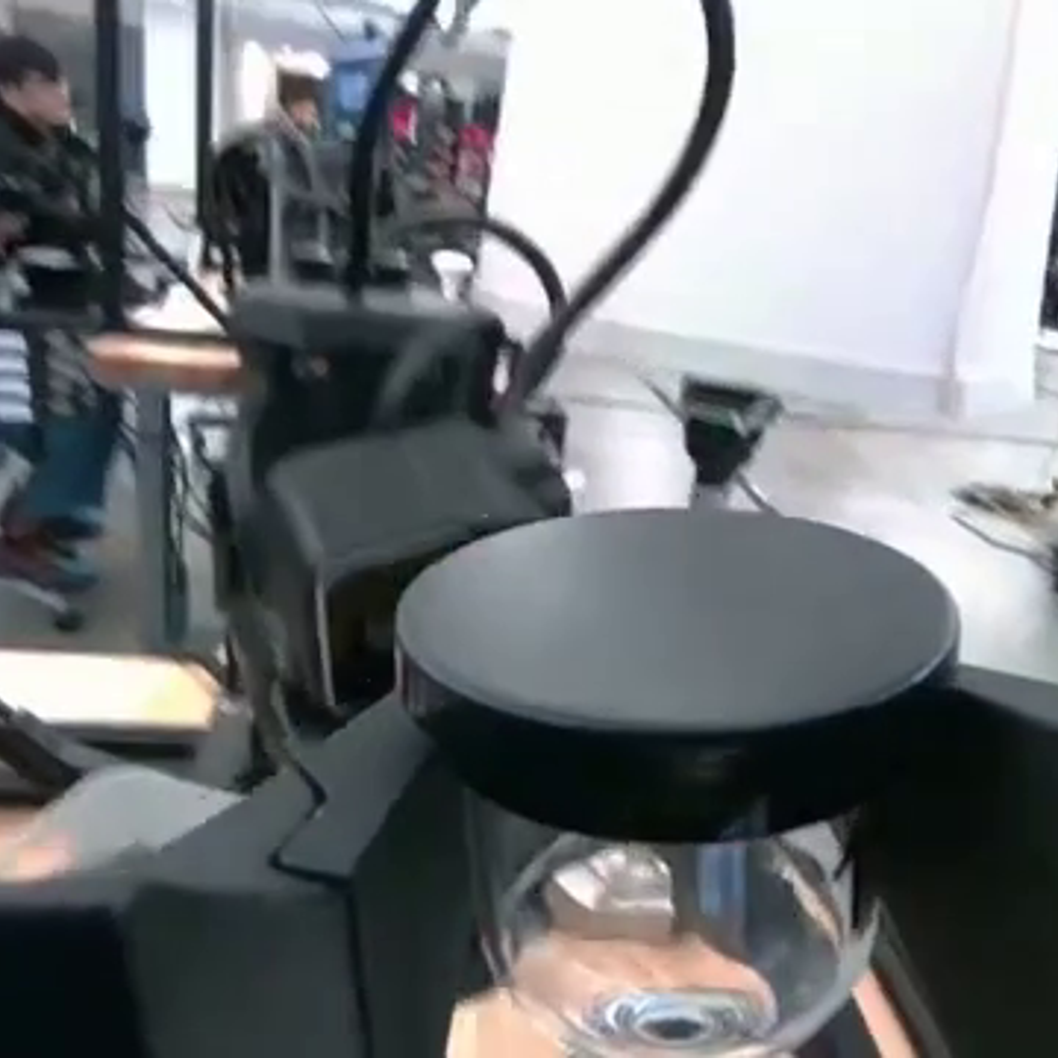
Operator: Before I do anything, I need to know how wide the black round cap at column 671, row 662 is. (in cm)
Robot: 4.5 centimetres
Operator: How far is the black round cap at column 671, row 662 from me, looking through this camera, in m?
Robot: 0.077 metres
